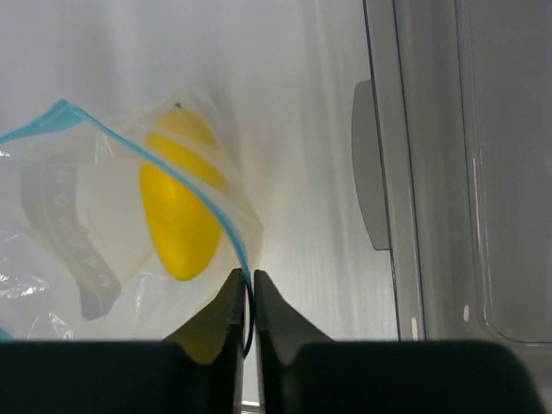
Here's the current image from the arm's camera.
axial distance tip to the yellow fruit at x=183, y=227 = 10.6 centimetres.
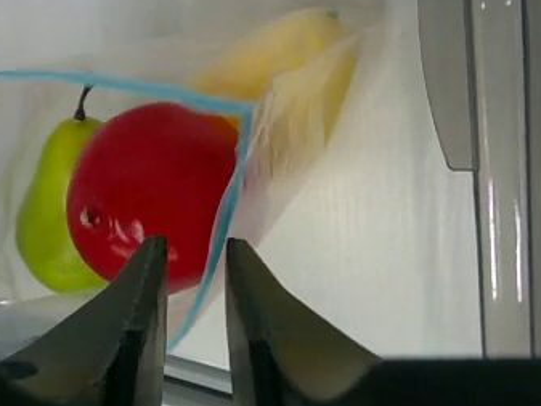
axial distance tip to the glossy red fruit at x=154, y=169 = 5.7 centimetres.
